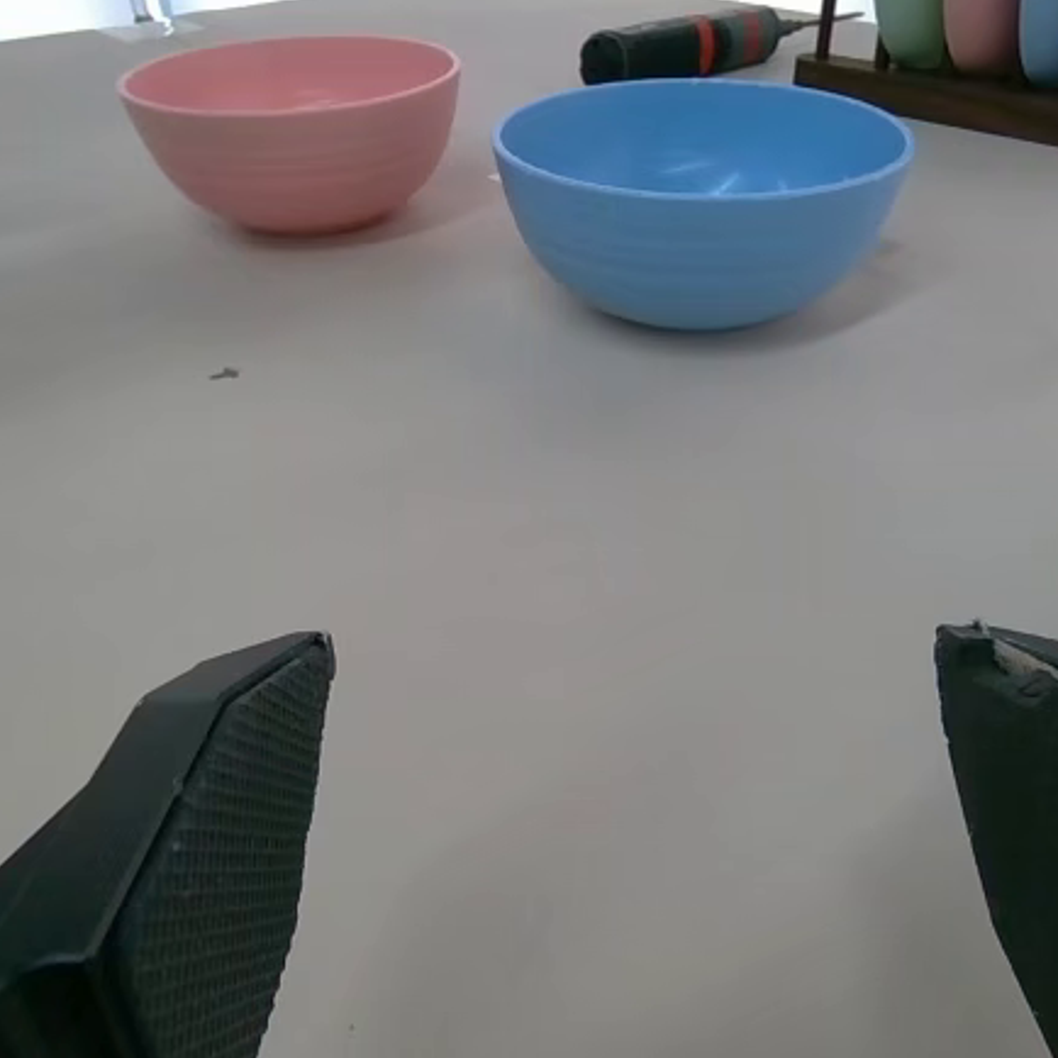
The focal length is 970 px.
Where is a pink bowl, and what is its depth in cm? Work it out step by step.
Location: (305, 135)
Opposite edges: (140, 135), (447, 135)
Size in the image = 447 - 140 = 307 px
Real size: about 10.8 cm
Depth = focal length * real size / size in the image = 970 * 10.8 / 307 = 34.1 cm
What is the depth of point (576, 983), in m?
0.140
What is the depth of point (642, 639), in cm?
20.7
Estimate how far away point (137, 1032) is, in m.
0.060
